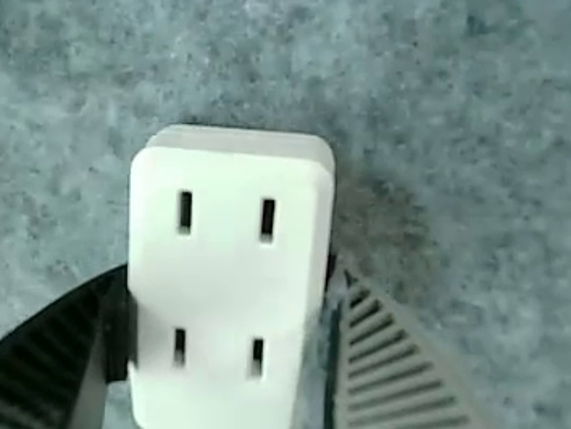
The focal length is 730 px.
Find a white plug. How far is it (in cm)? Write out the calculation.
Location: (231, 205)
Endpoints: (131, 290), (319, 303)
Size in pixels = √((319 − 131)² + (303 − 290)²) = 188 px
Actual size ≈ 2.9 cm
Distance from the camera = focal length × actual size ÷ size in pixels = 730 × 2.9 ÷ 188 = 11.3 cm
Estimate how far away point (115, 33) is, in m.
0.116
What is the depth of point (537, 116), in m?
0.110
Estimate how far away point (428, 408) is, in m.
0.090
